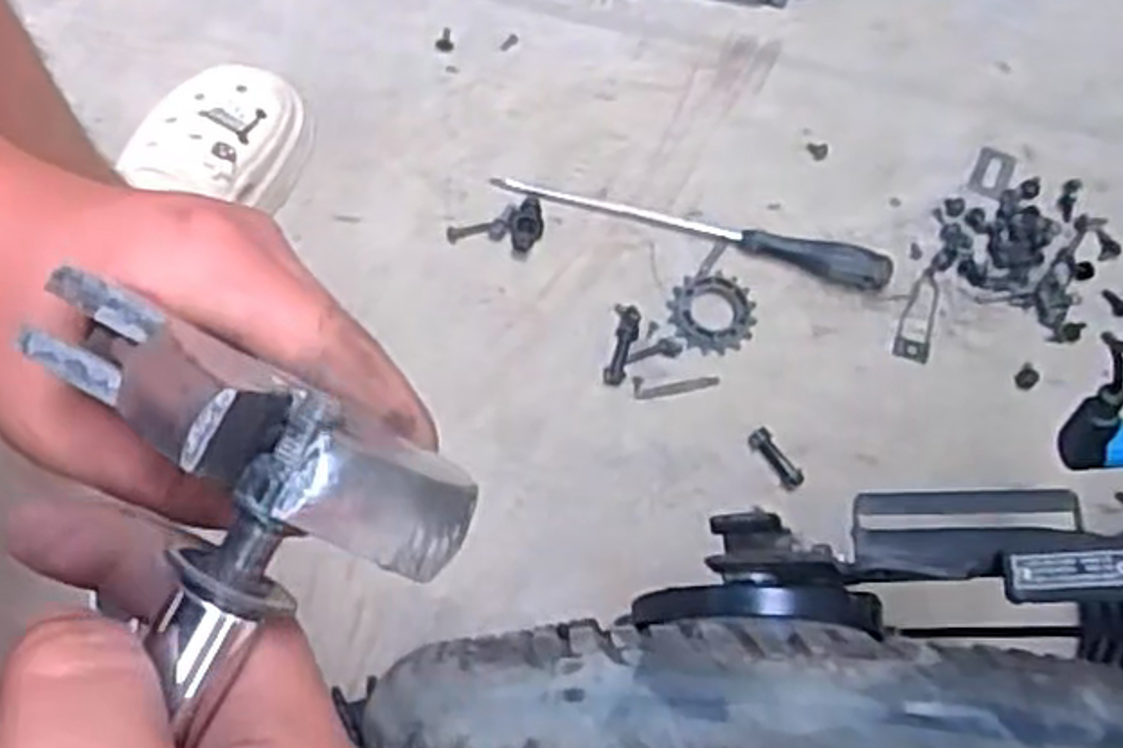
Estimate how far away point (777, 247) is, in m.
0.89
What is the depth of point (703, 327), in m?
0.88
